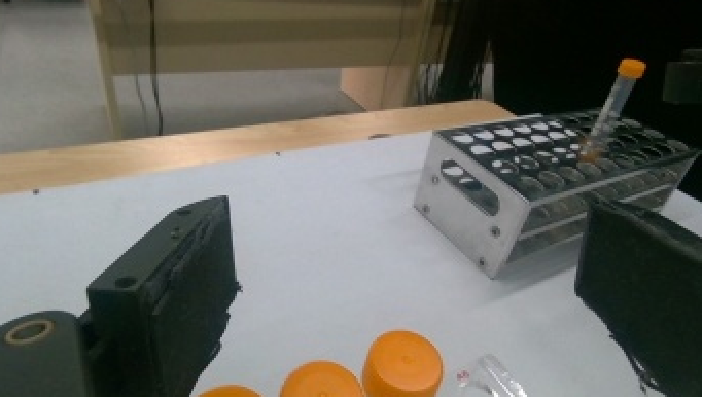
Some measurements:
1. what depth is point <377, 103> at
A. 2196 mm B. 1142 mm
A
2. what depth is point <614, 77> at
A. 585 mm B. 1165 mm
B
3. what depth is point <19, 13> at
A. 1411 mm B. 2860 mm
B
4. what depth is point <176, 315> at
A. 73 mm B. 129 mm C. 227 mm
A
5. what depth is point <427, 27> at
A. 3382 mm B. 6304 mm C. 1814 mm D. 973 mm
C
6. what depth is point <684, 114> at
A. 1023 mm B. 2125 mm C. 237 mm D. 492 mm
A
